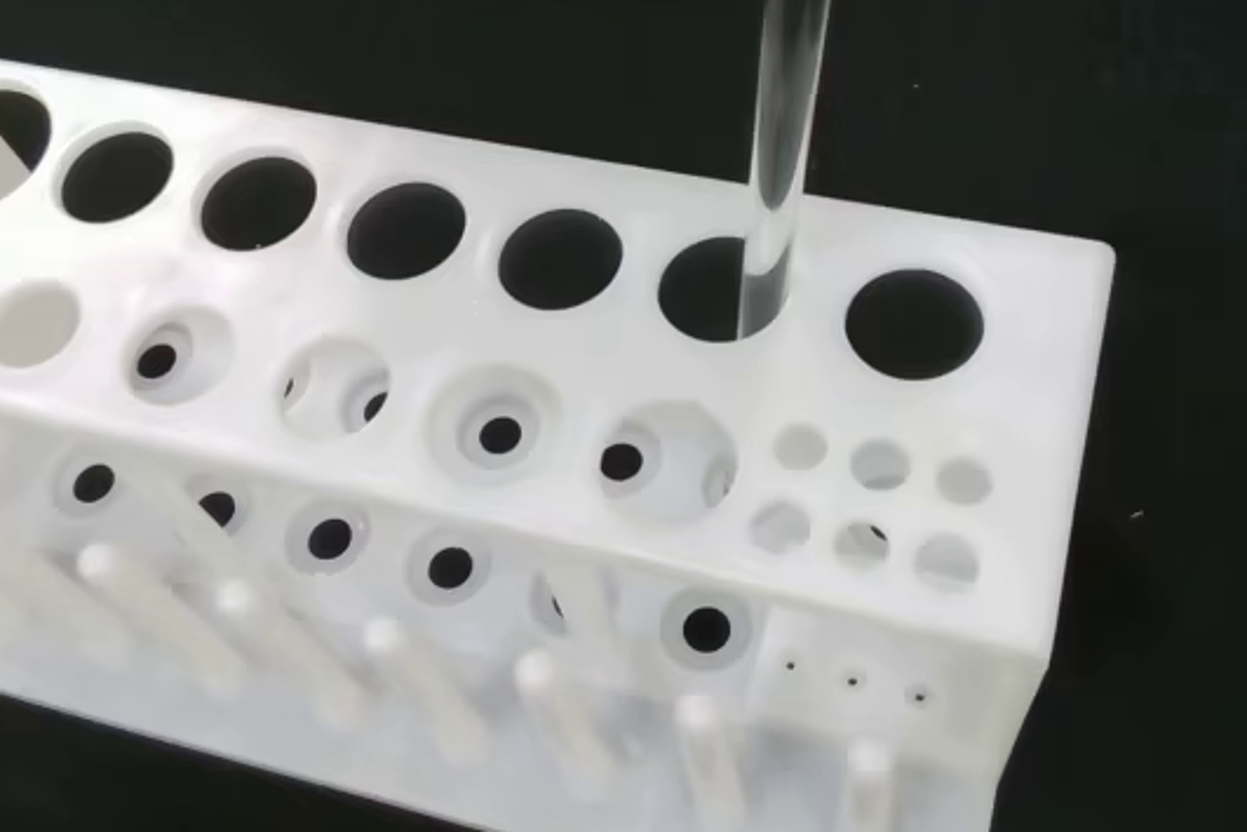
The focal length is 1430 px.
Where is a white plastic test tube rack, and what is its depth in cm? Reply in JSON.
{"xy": [358, 457], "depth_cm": 22.7}
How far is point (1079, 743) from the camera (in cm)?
28.1
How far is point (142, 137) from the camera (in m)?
0.271
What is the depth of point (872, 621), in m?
0.206
